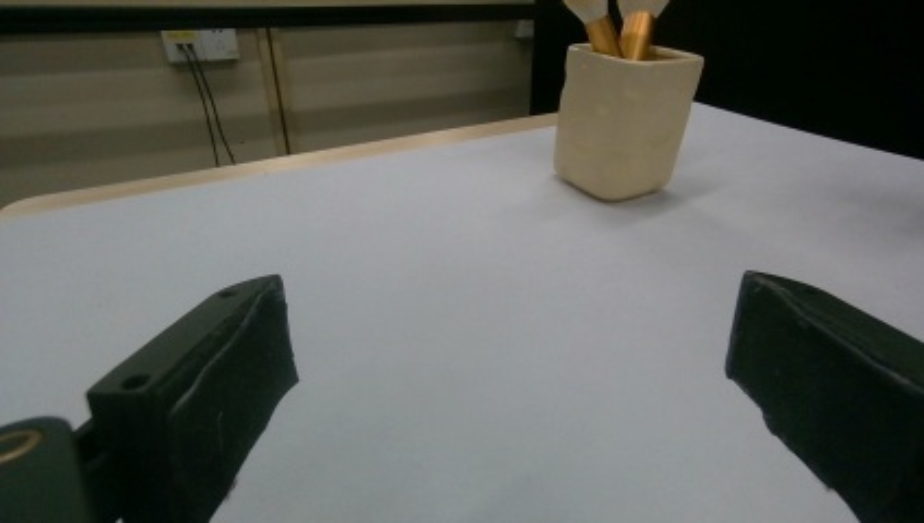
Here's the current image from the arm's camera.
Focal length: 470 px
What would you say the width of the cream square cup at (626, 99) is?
9.6 centimetres
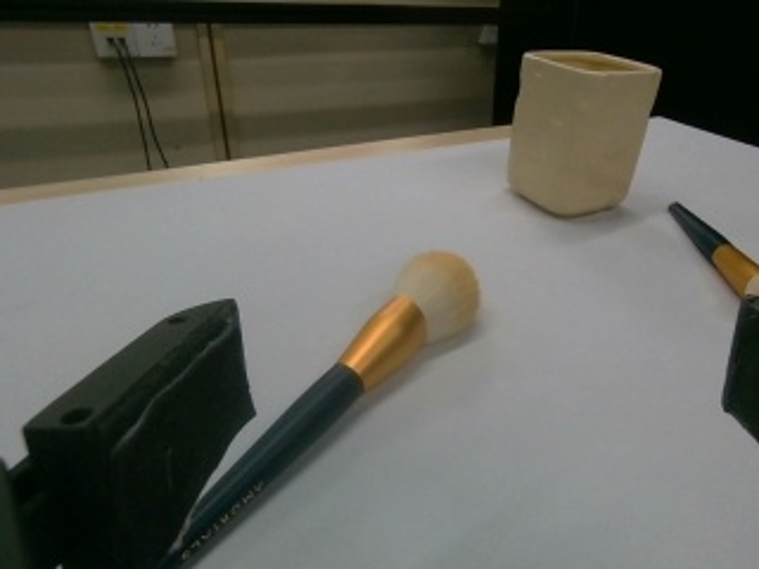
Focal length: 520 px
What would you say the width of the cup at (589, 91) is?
9.7 centimetres
